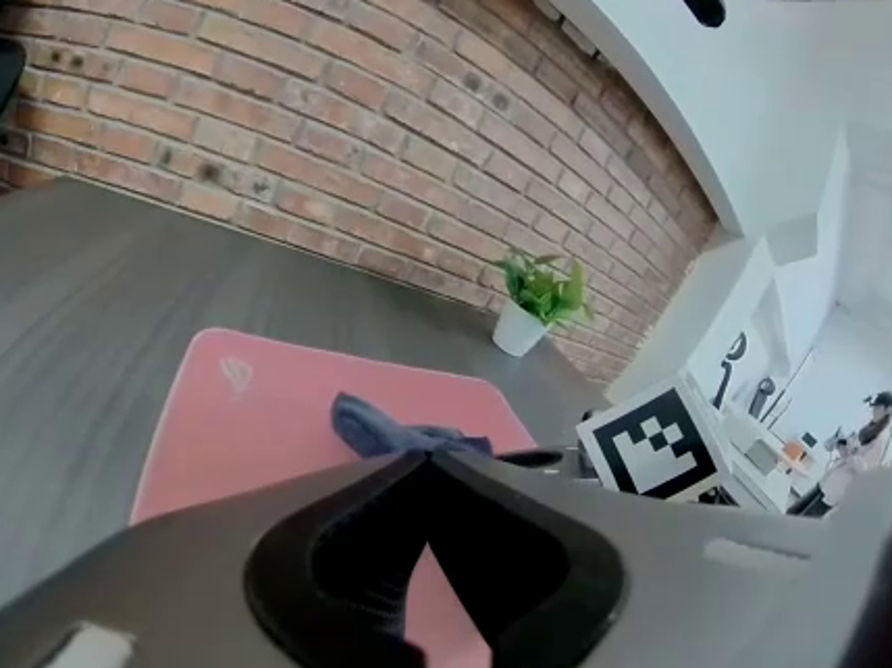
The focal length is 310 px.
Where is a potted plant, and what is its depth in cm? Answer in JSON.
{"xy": [547, 296], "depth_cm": 60.4}
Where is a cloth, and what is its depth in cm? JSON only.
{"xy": [366, 429], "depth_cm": 24.5}
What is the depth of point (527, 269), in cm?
61.5
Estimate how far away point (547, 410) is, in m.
0.481
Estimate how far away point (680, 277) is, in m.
1.042
